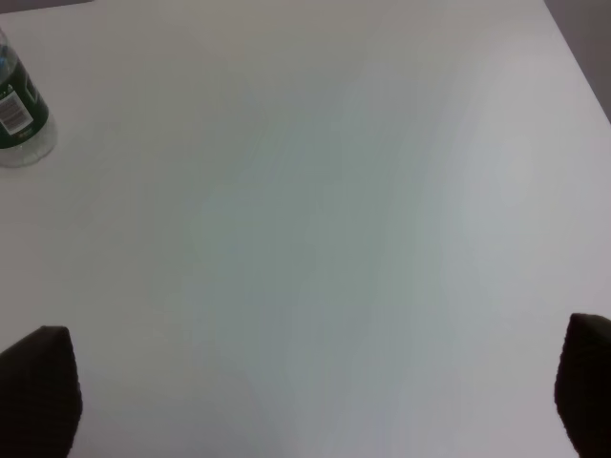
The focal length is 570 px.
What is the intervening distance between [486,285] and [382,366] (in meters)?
0.098

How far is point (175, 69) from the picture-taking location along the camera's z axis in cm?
55.5

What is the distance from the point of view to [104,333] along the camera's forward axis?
1.288 feet

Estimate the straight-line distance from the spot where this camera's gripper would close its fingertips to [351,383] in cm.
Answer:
25.5

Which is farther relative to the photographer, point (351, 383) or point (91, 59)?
point (91, 59)

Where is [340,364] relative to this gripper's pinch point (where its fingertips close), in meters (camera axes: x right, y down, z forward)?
(0.019, 0.054, 0.254)

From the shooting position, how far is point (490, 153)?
47.8cm

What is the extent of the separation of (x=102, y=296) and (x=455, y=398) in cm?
24.9

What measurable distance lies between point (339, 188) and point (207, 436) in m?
0.211

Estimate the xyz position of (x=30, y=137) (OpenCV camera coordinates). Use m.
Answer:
(-0.220, -0.076, 0.467)

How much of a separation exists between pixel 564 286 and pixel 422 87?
8.69 inches

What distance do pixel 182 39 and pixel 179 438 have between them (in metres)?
0.397

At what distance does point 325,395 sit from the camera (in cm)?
36.1

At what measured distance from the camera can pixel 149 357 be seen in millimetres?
381

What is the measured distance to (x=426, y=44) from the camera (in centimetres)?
56.2

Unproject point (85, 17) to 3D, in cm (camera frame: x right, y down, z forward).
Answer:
(-22.9, -22.6, 61.0)

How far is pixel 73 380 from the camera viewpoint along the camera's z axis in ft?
0.391

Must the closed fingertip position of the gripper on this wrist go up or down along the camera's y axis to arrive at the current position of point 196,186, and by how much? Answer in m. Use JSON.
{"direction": "up", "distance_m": 0.068}

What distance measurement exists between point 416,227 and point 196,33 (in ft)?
1.036

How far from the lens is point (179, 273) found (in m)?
0.418

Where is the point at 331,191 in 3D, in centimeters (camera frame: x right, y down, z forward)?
(2.3, -3.3, 45.8)

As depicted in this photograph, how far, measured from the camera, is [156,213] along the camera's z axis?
0.452m

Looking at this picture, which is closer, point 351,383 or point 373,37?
point 351,383

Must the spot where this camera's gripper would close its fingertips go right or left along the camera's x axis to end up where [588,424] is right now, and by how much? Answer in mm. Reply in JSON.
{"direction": "right", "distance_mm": 50}

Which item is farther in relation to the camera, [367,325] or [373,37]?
[373,37]
